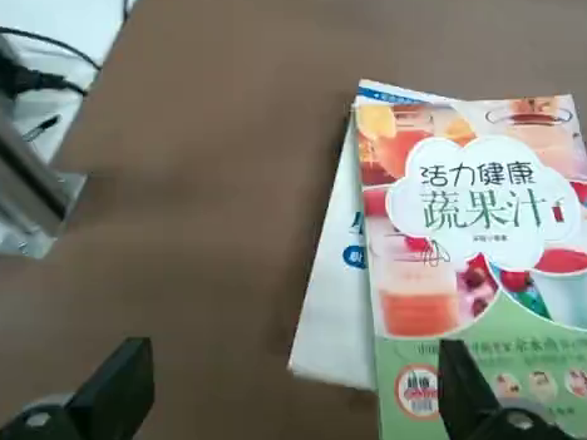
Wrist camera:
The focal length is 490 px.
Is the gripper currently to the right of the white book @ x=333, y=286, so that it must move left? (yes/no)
No
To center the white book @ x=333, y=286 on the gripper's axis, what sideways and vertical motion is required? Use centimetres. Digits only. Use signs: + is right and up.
[1.0, -3.7]
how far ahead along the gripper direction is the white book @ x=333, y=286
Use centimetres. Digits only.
17.0
